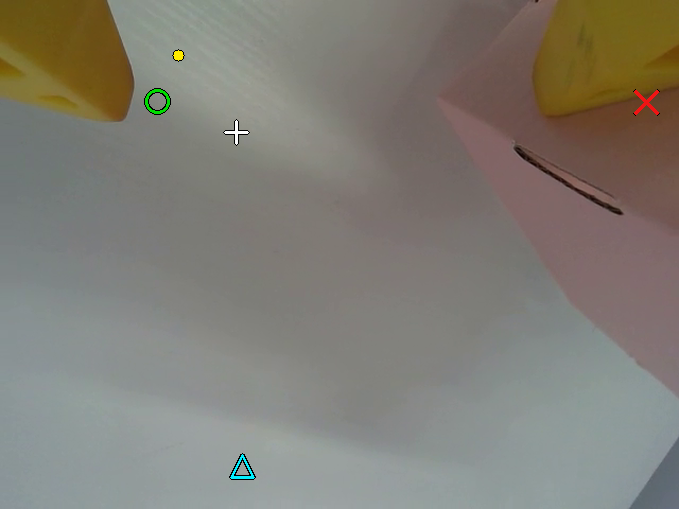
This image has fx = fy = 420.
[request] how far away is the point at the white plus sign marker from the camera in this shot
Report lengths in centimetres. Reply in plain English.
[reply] From the lens, the point at the white plus sign marker is about 18.1 cm away.
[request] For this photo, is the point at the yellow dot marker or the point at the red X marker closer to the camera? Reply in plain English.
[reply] Of the point at the yellow dot marker and the point at the red X marker, nearest the camera position is the point at the red X marker.
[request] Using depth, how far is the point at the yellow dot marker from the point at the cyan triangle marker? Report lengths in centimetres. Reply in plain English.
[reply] The direct distance between the point at the yellow dot marker and the point at the cyan triangle marker works out to 22.0 cm.
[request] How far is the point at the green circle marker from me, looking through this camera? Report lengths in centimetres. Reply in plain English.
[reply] From the viewpoint of this photo, the point at the green circle marker is 16.5 cm away.
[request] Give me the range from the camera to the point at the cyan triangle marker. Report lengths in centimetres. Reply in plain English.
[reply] The range from the camera to the point at the cyan triangle marker is 24.4 cm.
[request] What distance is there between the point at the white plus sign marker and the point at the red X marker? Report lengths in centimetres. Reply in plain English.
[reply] From the point at the white plus sign marker to the point at the red X marker it is 14.7 cm.
